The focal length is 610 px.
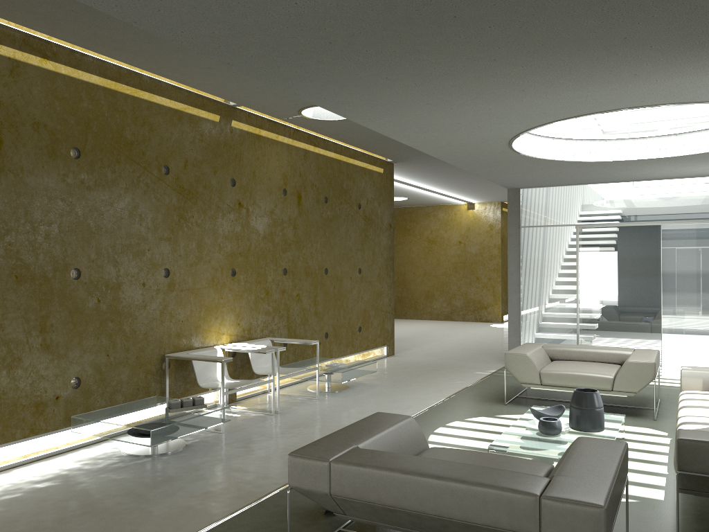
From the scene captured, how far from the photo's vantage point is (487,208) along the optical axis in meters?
16.8

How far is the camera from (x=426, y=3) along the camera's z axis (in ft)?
9.23

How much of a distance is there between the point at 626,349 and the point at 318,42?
523cm

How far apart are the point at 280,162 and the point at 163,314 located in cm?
262

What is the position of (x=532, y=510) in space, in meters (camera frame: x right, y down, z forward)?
(0.71, 0.98, 2.47)

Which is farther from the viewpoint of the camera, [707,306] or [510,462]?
[707,306]

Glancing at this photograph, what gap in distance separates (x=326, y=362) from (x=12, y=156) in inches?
172

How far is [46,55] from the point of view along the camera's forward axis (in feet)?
15.9

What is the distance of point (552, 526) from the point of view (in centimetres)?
243

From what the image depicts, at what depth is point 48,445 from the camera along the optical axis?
4.89 meters

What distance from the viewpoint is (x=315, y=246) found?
835 cm

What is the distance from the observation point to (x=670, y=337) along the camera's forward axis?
327 inches

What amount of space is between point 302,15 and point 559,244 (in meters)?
6.97

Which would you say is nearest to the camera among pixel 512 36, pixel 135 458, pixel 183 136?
pixel 512 36

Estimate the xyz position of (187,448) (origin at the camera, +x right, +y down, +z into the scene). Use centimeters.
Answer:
(-138, 151, 509)

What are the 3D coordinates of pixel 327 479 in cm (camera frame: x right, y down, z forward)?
(-13, 102, 293)

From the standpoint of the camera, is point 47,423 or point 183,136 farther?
point 183,136

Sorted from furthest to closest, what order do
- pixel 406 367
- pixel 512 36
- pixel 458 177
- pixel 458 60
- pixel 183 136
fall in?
pixel 458 177 > pixel 406 367 > pixel 183 136 > pixel 458 60 > pixel 512 36

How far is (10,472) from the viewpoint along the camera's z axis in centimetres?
450

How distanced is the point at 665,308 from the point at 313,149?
5.24 meters

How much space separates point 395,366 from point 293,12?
7003 millimetres

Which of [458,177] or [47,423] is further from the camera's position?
[458,177]

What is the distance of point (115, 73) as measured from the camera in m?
5.44
